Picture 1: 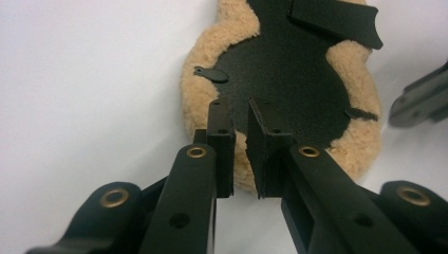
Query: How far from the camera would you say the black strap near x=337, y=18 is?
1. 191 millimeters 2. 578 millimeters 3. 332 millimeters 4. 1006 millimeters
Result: 1.
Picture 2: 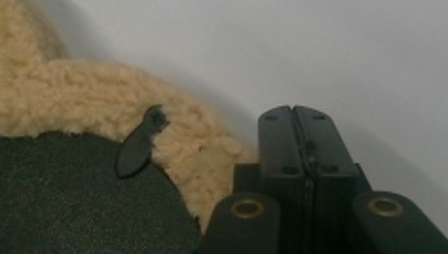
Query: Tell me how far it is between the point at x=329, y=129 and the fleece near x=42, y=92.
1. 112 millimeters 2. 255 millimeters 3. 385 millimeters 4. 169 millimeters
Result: 1.
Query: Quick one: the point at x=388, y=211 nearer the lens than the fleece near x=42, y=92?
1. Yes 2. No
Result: 1.
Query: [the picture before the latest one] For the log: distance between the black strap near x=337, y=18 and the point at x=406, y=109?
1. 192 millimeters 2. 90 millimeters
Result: 2.
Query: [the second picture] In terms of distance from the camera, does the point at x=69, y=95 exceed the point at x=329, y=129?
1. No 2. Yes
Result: 2.
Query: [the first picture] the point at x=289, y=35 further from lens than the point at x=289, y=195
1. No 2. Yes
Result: 2.
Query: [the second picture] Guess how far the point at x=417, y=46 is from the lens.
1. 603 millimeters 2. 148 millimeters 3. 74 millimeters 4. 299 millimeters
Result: 2.
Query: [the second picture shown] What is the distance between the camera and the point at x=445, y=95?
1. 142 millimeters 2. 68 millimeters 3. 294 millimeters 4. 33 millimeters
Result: 1.
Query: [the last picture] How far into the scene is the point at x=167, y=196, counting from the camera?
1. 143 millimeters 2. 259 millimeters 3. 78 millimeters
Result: 1.
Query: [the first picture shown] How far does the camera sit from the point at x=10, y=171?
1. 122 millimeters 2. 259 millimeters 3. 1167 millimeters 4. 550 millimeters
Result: 1.
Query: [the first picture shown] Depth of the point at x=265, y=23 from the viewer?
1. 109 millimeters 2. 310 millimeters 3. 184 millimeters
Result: 3.
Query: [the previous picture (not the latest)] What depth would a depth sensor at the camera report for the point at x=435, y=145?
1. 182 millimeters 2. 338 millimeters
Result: 1.
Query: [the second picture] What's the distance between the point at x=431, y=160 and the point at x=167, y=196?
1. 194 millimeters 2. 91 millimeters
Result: 2.
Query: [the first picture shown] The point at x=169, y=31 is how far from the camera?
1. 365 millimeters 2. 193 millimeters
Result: 2.
